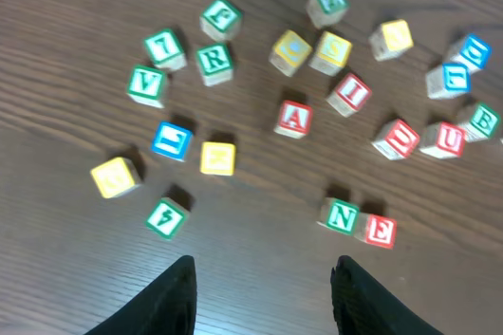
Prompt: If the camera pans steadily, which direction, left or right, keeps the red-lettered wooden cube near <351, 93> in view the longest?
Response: Right.

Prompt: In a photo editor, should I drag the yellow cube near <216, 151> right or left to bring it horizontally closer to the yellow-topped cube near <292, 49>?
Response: Right.

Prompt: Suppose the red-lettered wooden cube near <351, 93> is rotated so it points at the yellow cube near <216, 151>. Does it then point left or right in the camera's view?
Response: Left.

